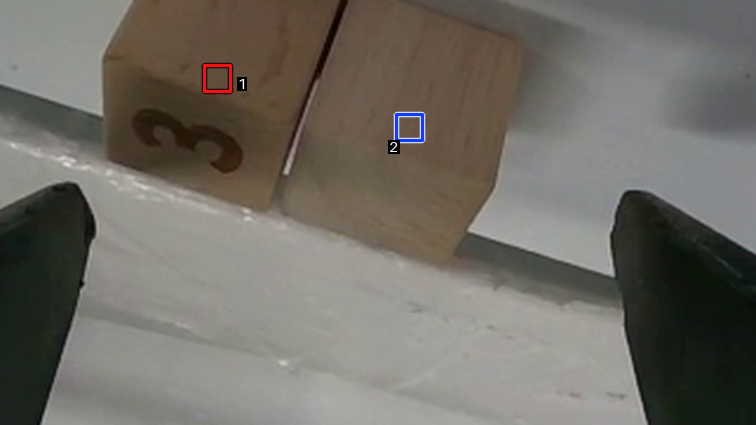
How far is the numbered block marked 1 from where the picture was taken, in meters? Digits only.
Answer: 0.136
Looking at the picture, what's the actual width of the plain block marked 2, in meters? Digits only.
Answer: 0.030
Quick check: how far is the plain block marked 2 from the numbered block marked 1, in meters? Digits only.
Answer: 0.030
